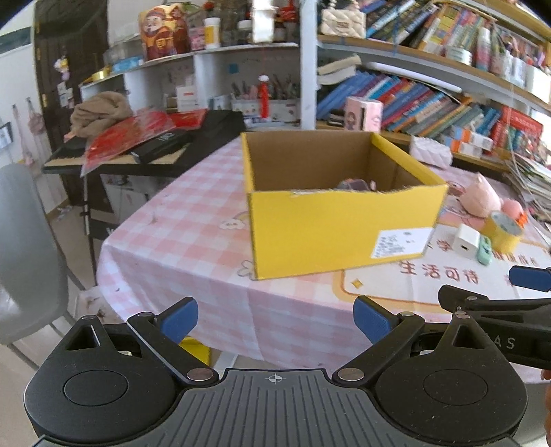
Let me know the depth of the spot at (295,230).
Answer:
Looks like 26.4 cm.
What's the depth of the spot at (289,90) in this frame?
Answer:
Approximately 85.7 cm.
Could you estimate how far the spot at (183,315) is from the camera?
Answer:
Looks like 11.6 cm.
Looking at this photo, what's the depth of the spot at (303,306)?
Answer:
It's 28.4 cm away.
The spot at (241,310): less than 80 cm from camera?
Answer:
yes
